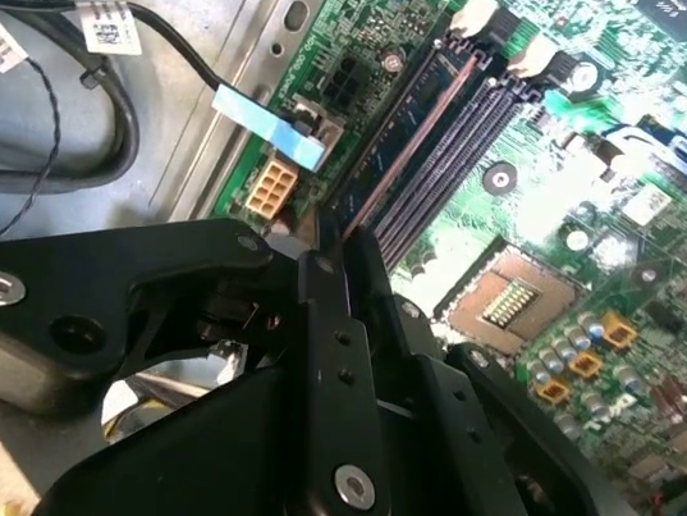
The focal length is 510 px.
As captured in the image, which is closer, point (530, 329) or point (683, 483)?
point (530, 329)

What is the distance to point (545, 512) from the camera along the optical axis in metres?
0.092

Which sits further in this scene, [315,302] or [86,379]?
[315,302]

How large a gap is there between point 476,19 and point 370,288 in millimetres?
76

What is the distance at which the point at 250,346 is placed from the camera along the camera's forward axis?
0.110 m

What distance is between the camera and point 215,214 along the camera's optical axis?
0.589 feet

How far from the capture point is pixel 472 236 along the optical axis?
0.613 ft

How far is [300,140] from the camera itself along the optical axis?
0.474 feet

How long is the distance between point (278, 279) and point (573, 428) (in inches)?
7.38

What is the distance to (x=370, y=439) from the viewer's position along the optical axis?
0.235 ft

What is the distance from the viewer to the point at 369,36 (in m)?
0.150

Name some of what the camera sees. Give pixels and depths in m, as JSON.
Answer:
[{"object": "ram", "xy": [403, 147], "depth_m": 0.148}]

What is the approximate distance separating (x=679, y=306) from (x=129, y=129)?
22.0 centimetres

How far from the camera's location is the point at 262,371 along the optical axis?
3.41 inches

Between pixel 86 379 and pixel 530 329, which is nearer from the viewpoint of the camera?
pixel 86 379

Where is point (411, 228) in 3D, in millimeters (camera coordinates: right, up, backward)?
(24, 10, -179)

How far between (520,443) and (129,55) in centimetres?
15.9

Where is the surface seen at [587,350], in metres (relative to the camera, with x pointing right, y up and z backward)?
(0.100, -0.038, -0.212)
